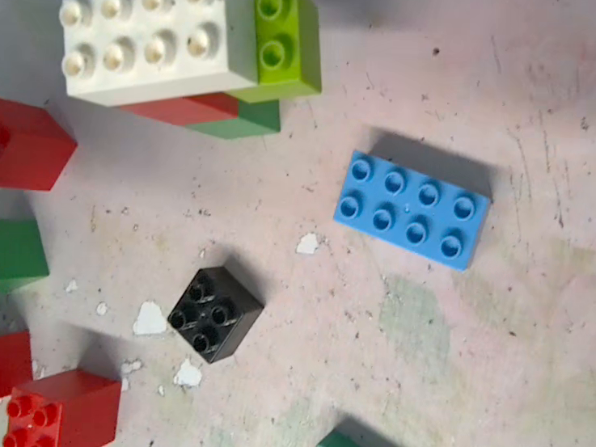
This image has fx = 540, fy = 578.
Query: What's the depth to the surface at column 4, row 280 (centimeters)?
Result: Roughly 33 cm.
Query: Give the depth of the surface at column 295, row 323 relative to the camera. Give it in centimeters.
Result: Roughly 28 cm.
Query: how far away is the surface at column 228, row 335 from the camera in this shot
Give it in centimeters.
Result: Roughly 28 cm.
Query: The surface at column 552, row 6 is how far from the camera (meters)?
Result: Roughly 0.23 m.
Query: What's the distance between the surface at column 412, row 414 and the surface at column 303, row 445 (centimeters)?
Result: Roughly 6 cm.
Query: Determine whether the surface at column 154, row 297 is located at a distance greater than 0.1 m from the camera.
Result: Yep.
